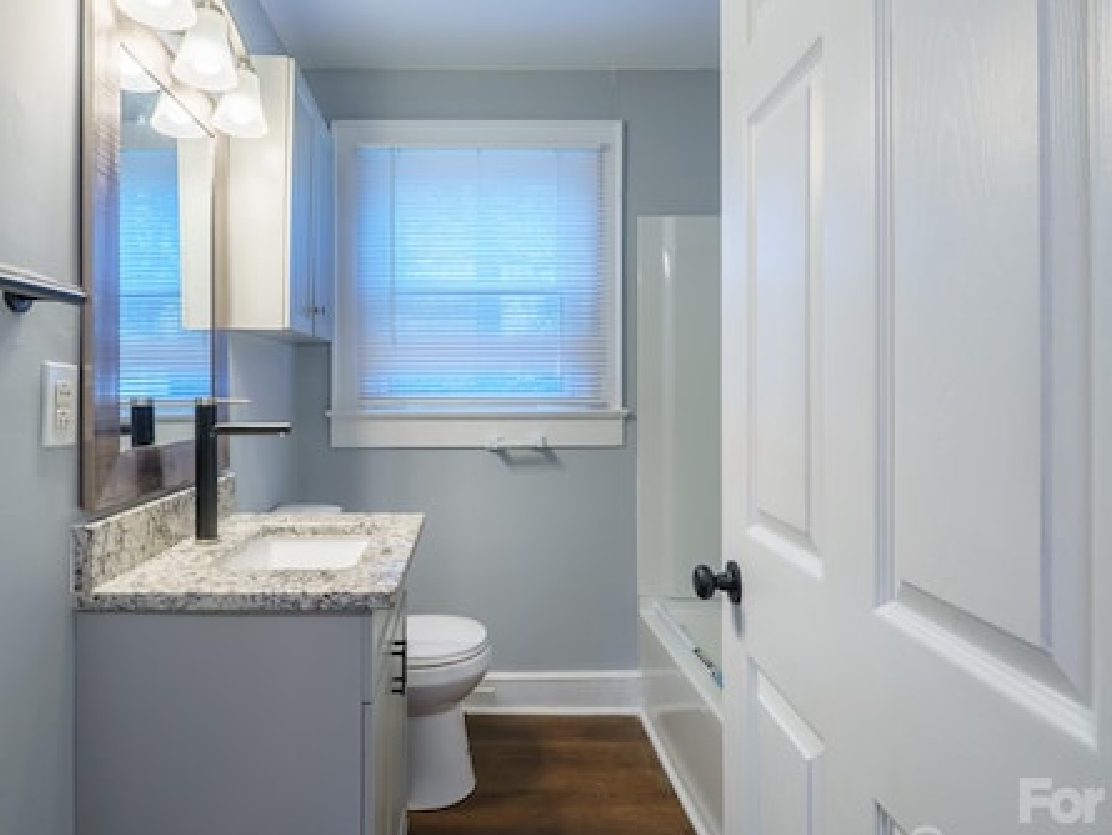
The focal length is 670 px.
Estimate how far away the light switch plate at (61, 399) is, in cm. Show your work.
Endpoints: (60, 362), (59, 448)
True span ≈ 13.2 cm
Span in the image = √((60 − 59)² + (448 − 362)²) = 86 px
Depth = focal length × true span ÷ span in the image = 670 × 13.2 ÷ 86 = 102.8 cm
